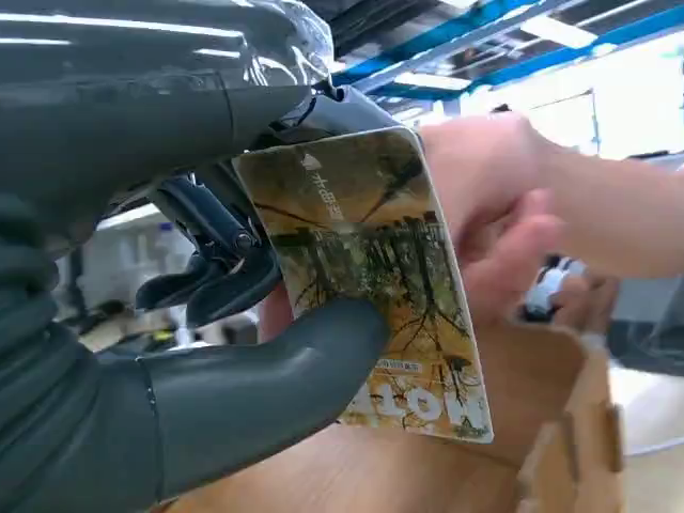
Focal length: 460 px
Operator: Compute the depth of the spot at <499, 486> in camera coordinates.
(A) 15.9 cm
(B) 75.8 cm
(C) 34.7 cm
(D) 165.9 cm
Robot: (A)
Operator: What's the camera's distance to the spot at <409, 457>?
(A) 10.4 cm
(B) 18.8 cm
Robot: (B)
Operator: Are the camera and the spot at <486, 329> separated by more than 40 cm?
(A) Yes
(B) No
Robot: (B)
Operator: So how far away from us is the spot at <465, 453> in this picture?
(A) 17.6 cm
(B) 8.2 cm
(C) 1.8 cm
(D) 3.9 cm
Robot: (A)
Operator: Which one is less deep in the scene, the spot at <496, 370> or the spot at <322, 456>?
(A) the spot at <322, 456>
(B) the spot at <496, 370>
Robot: (B)
